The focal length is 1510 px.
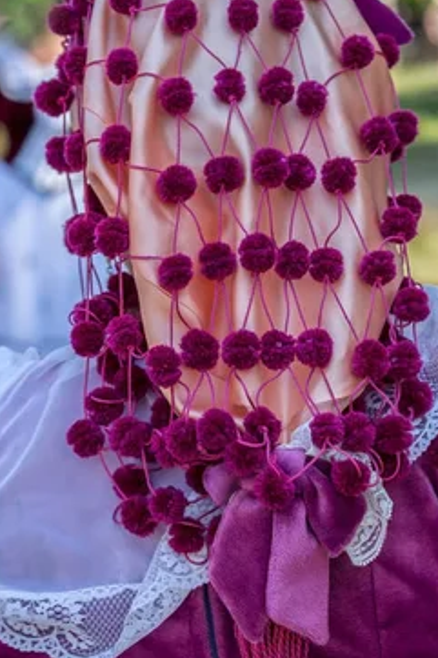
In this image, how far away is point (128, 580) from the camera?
4.74ft

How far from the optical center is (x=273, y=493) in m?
1.33

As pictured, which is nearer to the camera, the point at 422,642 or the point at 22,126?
the point at 422,642

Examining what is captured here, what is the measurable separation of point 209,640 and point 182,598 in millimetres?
52

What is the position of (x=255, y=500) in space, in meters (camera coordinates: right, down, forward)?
(0.03, 0.15, 1.36)

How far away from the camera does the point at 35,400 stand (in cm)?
149

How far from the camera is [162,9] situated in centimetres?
142

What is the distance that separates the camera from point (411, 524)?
140cm

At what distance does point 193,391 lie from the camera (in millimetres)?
1382

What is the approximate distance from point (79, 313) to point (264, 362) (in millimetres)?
202

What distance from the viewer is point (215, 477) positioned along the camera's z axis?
1.38m

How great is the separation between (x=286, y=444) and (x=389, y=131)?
0.31 meters

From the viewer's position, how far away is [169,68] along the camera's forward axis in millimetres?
1407

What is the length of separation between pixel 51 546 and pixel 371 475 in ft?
1.05

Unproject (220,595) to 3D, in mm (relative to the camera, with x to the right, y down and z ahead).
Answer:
(2, 239, 1363)

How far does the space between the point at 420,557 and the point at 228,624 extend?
0.19 meters

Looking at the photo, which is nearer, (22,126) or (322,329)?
(322,329)

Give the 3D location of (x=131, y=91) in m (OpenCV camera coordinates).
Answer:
(-0.08, -0.22, 1.41)

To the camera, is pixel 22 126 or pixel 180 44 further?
pixel 22 126

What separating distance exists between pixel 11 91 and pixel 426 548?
155 inches

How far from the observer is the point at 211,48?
1413 millimetres
